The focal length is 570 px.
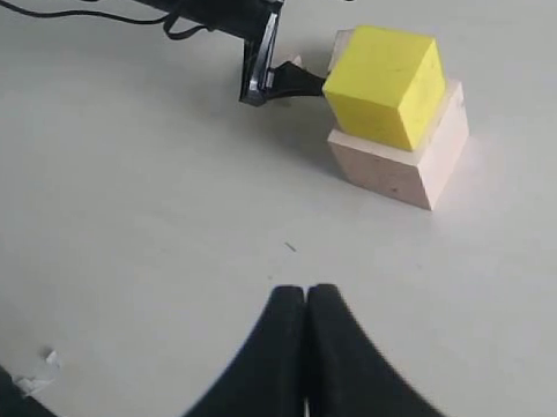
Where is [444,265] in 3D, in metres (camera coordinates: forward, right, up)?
(0.456, 0.133, -0.045)

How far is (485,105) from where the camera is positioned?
0.502 meters

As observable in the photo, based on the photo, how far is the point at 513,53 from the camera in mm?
514

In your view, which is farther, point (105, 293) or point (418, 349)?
point (105, 293)

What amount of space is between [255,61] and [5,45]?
1.724ft

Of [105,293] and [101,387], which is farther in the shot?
[105,293]

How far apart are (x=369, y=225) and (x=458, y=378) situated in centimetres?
14.0

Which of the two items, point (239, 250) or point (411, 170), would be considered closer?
point (411, 170)

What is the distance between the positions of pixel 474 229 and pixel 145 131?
373 mm

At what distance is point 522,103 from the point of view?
0.491m

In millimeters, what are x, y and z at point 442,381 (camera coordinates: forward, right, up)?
(422, 119, -125)

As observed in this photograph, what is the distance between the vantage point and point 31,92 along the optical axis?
0.742 m

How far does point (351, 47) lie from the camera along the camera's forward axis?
0.402 m

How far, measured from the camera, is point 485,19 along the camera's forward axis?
54.2cm

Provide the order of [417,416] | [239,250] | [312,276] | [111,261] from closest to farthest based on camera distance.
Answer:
[417,416]
[312,276]
[239,250]
[111,261]

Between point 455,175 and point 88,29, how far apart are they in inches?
20.99

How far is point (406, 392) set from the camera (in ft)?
0.262

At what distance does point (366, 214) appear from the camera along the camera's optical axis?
499 millimetres

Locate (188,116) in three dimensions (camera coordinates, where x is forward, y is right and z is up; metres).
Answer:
(0.627, -0.099, 0.102)

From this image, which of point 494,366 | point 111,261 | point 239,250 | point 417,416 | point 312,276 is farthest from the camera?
point 111,261

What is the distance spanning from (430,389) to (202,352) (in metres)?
0.192

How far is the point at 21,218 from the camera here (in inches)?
25.61

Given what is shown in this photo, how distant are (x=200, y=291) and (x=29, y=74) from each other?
42.9cm
